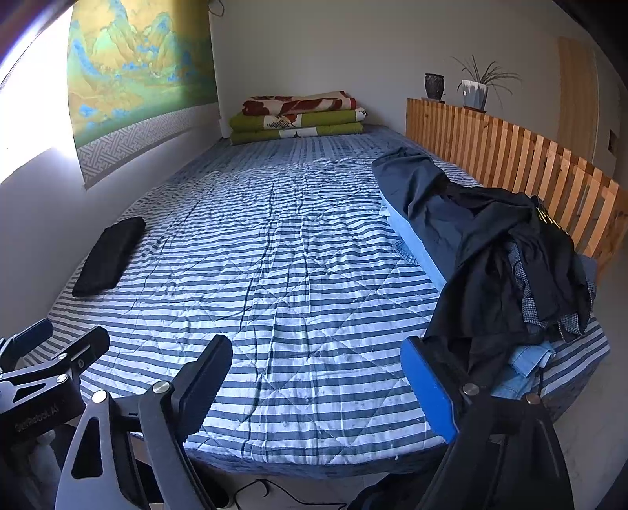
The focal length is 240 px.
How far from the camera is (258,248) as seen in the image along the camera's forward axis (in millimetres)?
500

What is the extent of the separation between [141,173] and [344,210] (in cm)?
104.4

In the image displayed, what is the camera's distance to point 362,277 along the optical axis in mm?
416

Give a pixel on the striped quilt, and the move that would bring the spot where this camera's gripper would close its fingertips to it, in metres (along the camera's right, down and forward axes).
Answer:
(275, 255), offset (-0.083, -0.066, 0.347)

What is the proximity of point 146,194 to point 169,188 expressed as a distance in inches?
5.89

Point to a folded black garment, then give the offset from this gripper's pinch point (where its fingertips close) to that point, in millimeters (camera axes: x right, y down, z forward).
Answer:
[109,256], offset (-560, -74, 341)

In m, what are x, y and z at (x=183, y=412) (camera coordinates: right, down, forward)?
(-0.044, 0.047, 0.061)

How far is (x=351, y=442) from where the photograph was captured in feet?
0.713

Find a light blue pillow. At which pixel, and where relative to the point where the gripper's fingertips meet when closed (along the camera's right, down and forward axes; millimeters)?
[416,243], offset (186, -86, 291)

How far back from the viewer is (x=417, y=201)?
1.372ft

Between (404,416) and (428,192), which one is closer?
(404,416)

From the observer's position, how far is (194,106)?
1361mm

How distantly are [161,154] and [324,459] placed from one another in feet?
4.952

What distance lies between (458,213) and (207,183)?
904mm

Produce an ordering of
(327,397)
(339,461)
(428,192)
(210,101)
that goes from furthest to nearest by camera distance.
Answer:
(210,101) > (428,192) > (327,397) > (339,461)

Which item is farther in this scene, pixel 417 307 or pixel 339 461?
pixel 417 307

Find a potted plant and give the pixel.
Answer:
[475, 92]

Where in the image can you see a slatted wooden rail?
[510,157]

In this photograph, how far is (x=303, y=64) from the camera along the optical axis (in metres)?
1.394

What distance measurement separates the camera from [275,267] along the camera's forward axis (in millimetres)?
450

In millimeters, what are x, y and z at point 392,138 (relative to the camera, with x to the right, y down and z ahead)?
(501, -870, 1366)

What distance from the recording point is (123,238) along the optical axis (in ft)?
1.700
